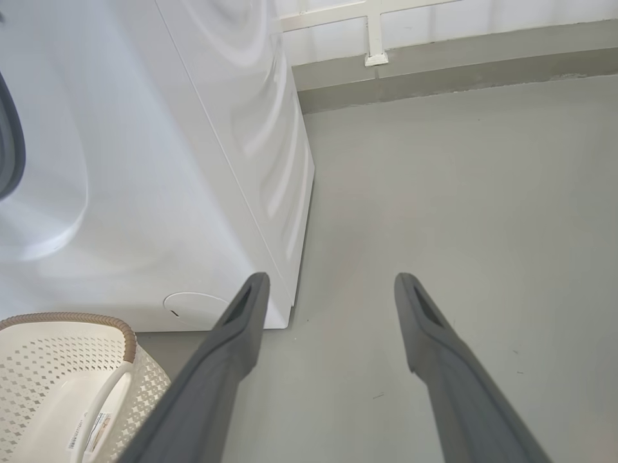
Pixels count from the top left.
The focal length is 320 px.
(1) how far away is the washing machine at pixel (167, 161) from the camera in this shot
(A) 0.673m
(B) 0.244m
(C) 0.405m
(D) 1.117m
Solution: (B)
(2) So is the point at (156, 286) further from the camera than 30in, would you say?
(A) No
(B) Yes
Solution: (A)
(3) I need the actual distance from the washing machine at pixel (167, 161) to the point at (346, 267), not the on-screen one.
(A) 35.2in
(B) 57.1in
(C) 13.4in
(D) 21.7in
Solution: (C)
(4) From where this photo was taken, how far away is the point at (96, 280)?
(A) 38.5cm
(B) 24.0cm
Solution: (A)
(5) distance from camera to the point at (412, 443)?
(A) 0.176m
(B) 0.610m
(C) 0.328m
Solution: (C)
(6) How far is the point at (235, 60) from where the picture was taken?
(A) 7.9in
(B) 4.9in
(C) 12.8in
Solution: (C)
